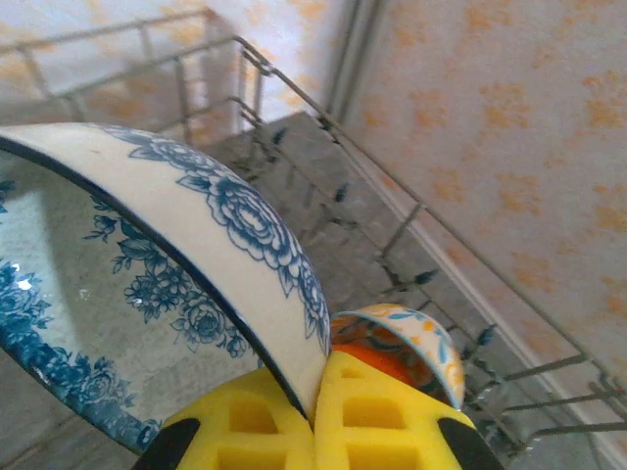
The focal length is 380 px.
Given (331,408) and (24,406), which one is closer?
(331,408)

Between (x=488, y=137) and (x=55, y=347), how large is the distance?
409 mm

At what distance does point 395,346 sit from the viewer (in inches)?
10.83

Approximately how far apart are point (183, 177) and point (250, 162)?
417 millimetres

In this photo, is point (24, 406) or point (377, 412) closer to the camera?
point (377, 412)

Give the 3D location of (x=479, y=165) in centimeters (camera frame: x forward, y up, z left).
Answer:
(42.7, 7.4, -18.1)

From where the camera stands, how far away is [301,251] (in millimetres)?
90

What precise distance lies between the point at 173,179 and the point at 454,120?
418mm

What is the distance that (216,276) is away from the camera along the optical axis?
6.1cm

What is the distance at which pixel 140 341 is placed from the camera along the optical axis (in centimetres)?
14.2

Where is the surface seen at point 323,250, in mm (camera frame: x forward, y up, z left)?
(435, -21, -7)

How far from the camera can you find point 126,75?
355 mm

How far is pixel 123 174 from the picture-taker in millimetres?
63

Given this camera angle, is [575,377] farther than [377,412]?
Yes

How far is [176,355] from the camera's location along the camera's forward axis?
0.467 ft

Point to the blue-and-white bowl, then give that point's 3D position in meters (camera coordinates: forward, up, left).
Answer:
(211, 244), at (0.064, -0.002, 0.018)

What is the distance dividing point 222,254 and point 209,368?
9.2 cm

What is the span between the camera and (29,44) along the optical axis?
0.291 m
